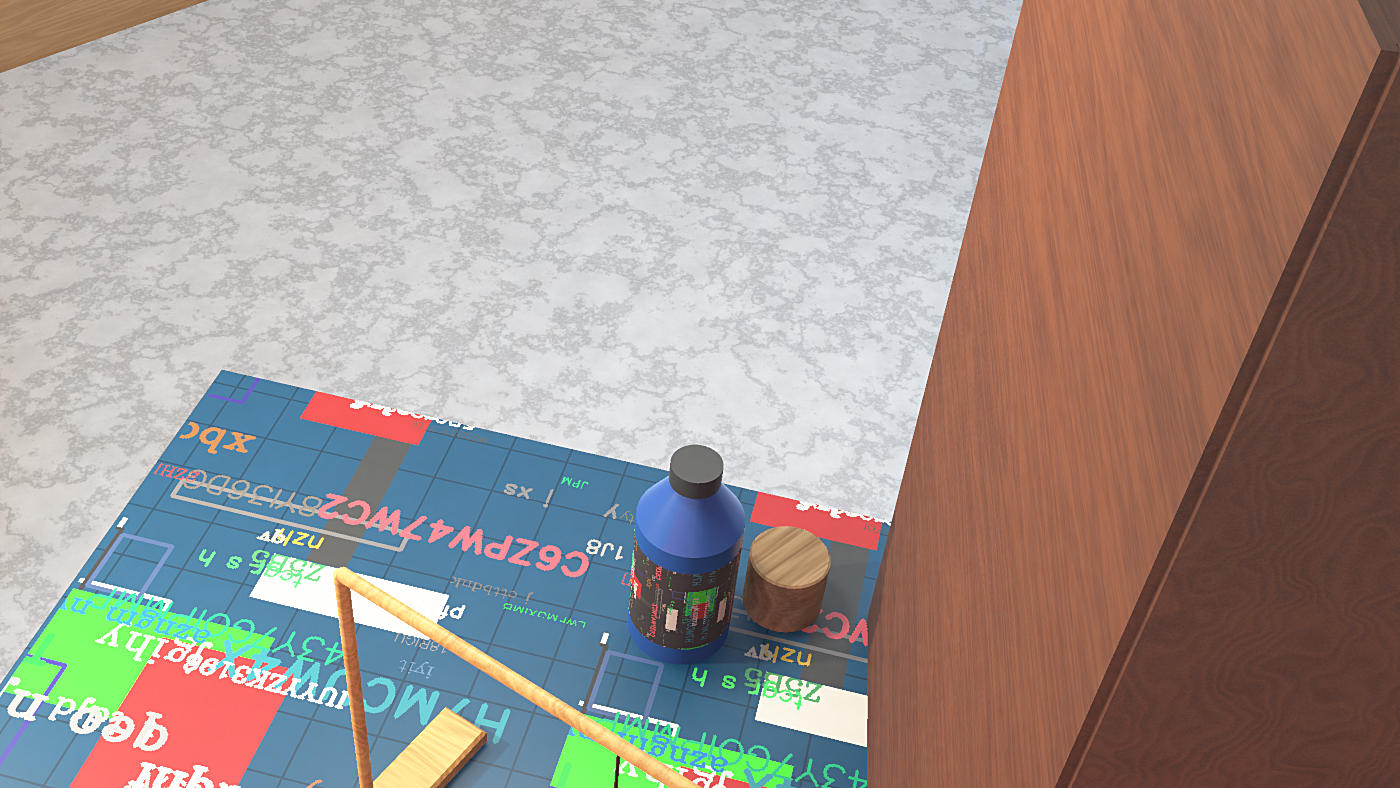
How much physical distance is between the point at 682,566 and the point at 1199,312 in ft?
1.706

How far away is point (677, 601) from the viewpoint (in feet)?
2.897

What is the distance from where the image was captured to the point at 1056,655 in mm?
473

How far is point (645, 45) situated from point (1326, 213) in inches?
114.46

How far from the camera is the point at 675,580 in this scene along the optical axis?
0.871 meters

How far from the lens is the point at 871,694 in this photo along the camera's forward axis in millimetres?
901

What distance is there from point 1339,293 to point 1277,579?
0.303 ft

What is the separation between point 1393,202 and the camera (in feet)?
0.996

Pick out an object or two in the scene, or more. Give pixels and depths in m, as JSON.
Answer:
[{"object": "bottle", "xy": [685, 560], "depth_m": 0.858}]

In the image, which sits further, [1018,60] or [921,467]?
[921,467]

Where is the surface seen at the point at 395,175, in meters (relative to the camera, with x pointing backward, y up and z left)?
(-2.729, 0.393, 0.547)

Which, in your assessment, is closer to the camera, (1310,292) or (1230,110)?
(1310,292)

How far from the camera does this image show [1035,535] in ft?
1.711

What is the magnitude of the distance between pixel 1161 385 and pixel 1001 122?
0.315m

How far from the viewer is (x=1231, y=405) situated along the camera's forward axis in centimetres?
34.7

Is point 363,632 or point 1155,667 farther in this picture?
point 363,632

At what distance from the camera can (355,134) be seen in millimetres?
2811

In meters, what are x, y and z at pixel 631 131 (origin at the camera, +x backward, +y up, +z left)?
(-2.894, 0.500, 0.130)
